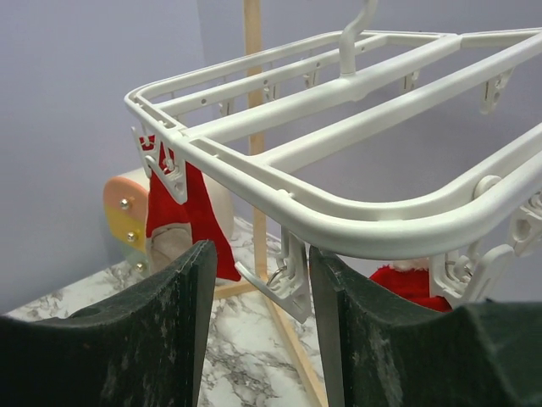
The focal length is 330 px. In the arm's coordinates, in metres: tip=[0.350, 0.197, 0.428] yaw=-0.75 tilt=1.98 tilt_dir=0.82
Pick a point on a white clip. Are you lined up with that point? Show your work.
White clip: at (286, 287)
Spot straight below the gripper: (260, 249)
Gap right in the image ≈ 0.012 m
Gap up in the image ≈ 0.002 m
Image right, in the arm's axes = (cos(yaw), sin(yaw)) = (cos(-0.75), sin(-0.75)) = (0.732, -0.682)
Image up, in the arm's axes = (-sin(yaw), cos(yaw)) = (0.682, 0.732)
Move = gap right · image right + gap up · image up = 0.012 · (0.732, -0.682) + 0.002 · (0.682, 0.732) = (0.010, -0.007) m
Target = tip + move = (0.350, 0.197) + (0.010, -0.007) = (0.360, 0.190) m
Distance to move = √(0.010² + (-0.007)²) = 0.012 m
Lined up (within 0.02 m)? 0.012 < 0.02, so yes
